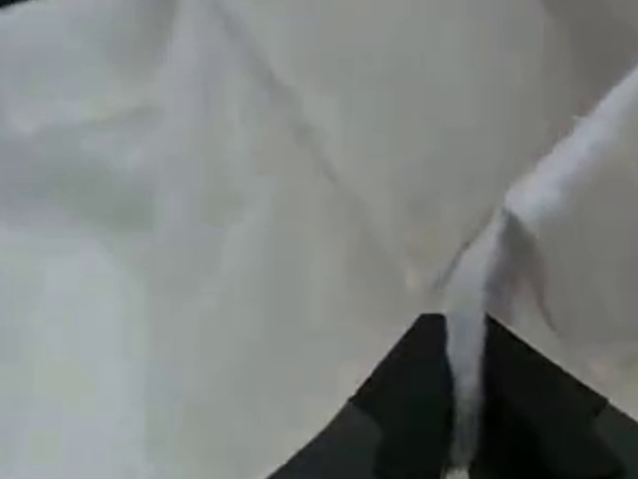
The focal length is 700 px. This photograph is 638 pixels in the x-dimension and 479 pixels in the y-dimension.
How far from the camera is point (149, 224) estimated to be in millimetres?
192

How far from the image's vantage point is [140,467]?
0.670 ft

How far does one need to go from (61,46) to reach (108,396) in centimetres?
9.8

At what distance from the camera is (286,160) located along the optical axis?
165mm

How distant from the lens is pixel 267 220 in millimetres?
171

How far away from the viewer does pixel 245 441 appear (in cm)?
18.3

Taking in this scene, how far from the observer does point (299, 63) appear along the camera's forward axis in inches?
6.06

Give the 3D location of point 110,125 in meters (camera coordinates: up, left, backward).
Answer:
(0.029, 0.053, -0.187)

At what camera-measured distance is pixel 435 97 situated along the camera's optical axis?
0.143m

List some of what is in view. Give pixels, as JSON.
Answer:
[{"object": "white shirt", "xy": [469, 284]}]

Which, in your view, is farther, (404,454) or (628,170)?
(628,170)

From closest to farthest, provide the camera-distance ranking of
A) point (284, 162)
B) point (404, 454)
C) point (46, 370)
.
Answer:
point (404, 454) → point (284, 162) → point (46, 370)

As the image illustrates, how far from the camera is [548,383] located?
77mm

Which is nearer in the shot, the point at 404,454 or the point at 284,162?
the point at 404,454

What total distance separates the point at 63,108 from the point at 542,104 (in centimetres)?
12.4

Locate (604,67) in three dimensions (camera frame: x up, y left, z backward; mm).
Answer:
(37, -62, -144)

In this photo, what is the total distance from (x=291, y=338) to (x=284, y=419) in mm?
21

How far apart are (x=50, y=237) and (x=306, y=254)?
3.55 inches
